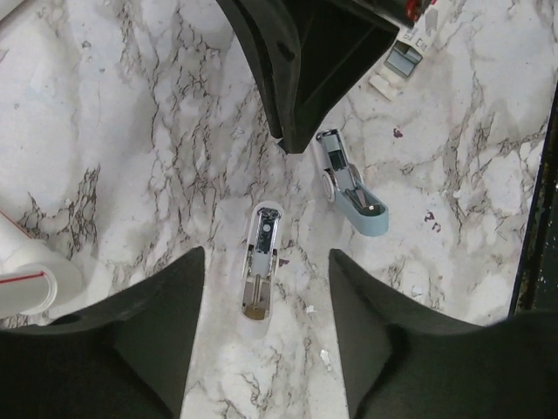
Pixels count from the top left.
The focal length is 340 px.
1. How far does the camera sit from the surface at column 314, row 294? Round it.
Around 11 in
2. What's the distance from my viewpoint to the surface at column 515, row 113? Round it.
Around 12 in
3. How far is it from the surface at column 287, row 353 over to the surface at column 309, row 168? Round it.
Around 6 in
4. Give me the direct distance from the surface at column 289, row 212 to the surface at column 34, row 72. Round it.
Around 9 in
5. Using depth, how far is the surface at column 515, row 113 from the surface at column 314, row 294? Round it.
Around 10 in
